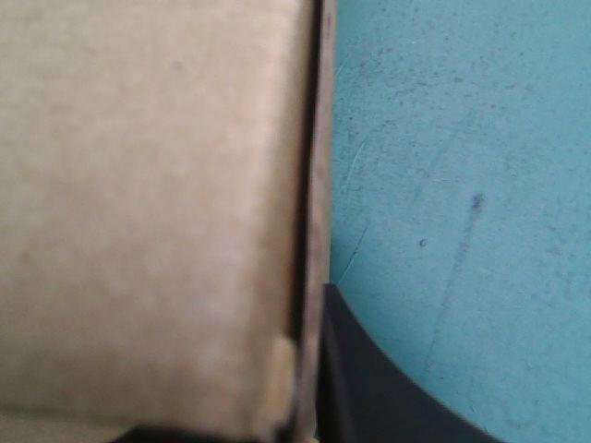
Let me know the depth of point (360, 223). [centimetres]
26.0 centimetres
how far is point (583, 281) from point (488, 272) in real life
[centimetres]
4.6 centimetres
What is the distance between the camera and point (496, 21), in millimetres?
277 millimetres
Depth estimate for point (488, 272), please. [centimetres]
24.2 centimetres
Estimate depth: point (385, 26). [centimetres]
28.8 centimetres
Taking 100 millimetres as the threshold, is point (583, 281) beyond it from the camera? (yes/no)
yes
